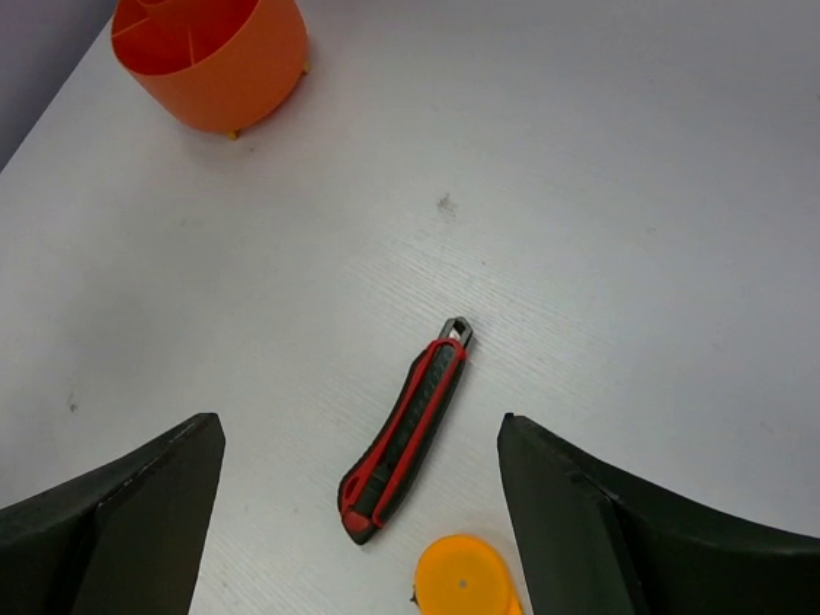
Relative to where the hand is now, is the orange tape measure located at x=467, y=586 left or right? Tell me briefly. Easy: right.
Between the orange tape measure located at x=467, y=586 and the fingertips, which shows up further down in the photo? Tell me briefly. The orange tape measure located at x=467, y=586 is further down in the photo.
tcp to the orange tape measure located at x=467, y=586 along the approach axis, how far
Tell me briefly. Roughly 2.9 cm.
